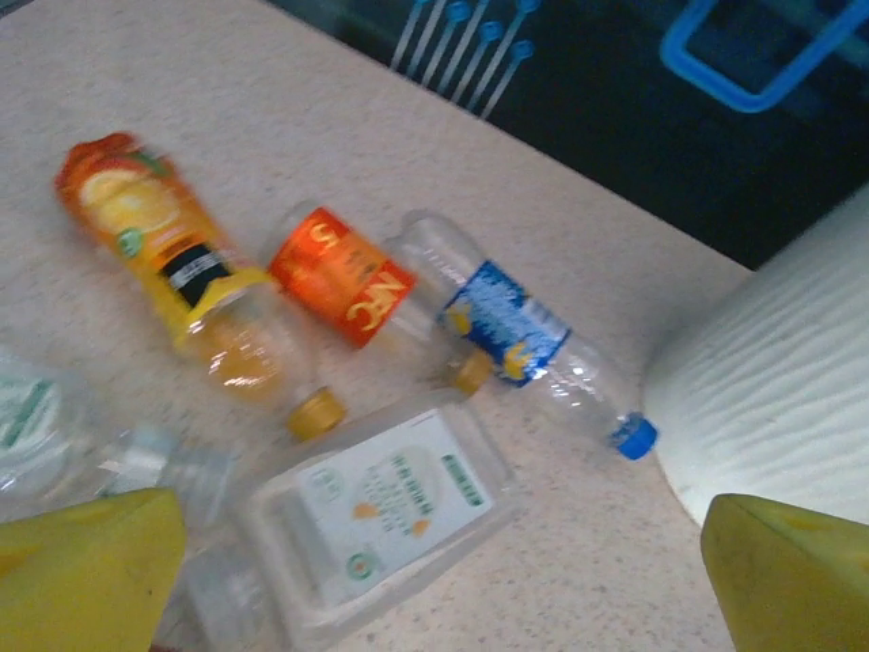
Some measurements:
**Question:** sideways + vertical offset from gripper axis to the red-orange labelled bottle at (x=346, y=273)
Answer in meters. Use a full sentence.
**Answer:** Aligning the claw with the red-orange labelled bottle at (x=346, y=273) in the gripper frame takes 0.057 m to the left and 0.042 m down.

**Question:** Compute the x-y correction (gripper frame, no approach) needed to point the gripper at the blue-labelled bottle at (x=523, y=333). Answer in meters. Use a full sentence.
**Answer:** Aligning the claw with the blue-labelled bottle at (x=523, y=333) in the gripper's frame takes 0.053 m to the right and 0.092 m down.

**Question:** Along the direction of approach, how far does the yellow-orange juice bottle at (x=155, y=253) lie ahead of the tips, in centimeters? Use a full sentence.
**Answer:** The fingertips would draw even with the yellow-orange juice bottle at (x=155, y=253) after a forward move of 18.9 cm.

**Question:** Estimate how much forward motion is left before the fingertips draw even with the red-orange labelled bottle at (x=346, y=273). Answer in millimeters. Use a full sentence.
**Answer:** Measured along the approach axis, the fingertips are short of the red-orange labelled bottle at (x=346, y=273) by 223 mm.

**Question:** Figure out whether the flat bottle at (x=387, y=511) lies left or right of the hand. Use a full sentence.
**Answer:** With respect to the fingers, the flat bottle at (x=387, y=511) is located on the left.

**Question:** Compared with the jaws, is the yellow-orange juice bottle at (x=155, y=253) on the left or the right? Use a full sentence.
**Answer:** The yellow-orange juice bottle at (x=155, y=253) lies to the gripper's left.

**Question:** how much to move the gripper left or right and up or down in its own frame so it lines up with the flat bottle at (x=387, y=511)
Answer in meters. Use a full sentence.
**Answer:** The sideways and vertical offset from the gripper's axis to the flat bottle at (x=387, y=511) is 0.026 m to the left and 0.120 m down.

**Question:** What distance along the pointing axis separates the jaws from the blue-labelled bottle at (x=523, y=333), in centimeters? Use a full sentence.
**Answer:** Projected onto the approach axis, the distance from the fingertips to the blue-labelled bottle at (x=523, y=333) comes to 24.5 cm.

